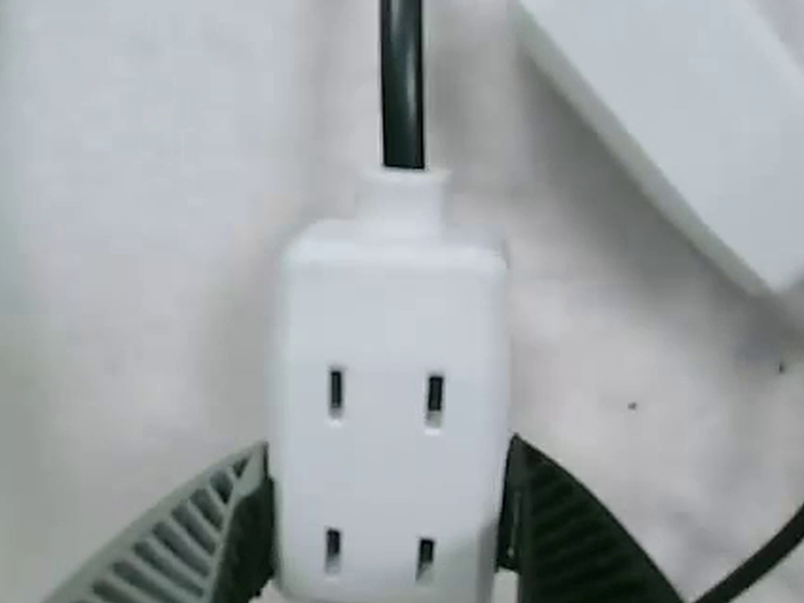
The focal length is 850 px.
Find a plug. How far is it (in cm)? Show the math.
Location: (389, 382)
Edges: (271, 388), (506, 395)
Span in pixels = √((506 − 271)² + (395 − 388)²) = 235 px
True span ≈ 2.9 cm
Depth = focal length × true span / span in pixels = 850 × 2.9 / 235 = 10.5 cm
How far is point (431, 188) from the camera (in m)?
0.102
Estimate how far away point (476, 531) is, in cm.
10.4
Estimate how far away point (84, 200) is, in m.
0.151
